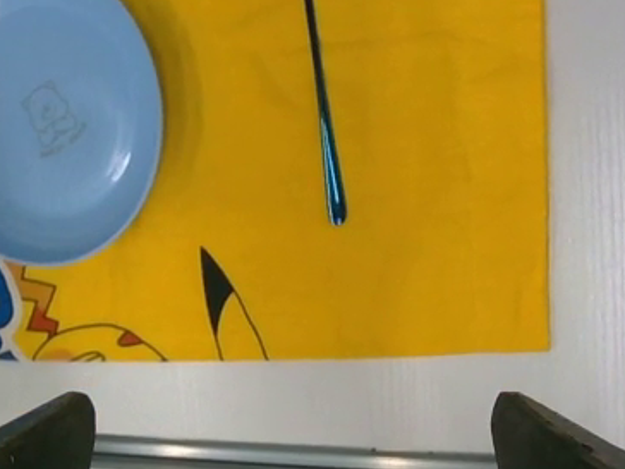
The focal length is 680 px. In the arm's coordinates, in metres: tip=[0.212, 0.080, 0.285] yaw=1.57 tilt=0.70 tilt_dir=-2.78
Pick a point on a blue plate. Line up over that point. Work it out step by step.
Blue plate: pixel (30, 81)
Going straight down, the gripper lands at: (425, 243)
Gap right in the picture: about -0.268 m
Gap up in the picture: about 0.100 m
Picture right, in the arm's axes = (cos(yaw), sin(yaw)) = (cos(1.57), sin(1.57)) = (0.001, 1.000)
Picture up, in the arm's axes = (-sin(yaw), cos(yaw)) = (-1.000, 0.001)
Move = gap right * picture right + gap up * picture up = -0.268 * (0.001, 1.000) + 0.100 * (-1.000, 0.001) = (-0.100, -0.268) m
New position = tip + move = (0.212, 0.080) + (-0.100, -0.268) = (0.112, -0.188) m
Length of the move = sqrt((-0.100)^2 + (-0.268)^2) = 0.286 m
Lined up already (within 0.02 m)? 0.286 >= 0.02, so no
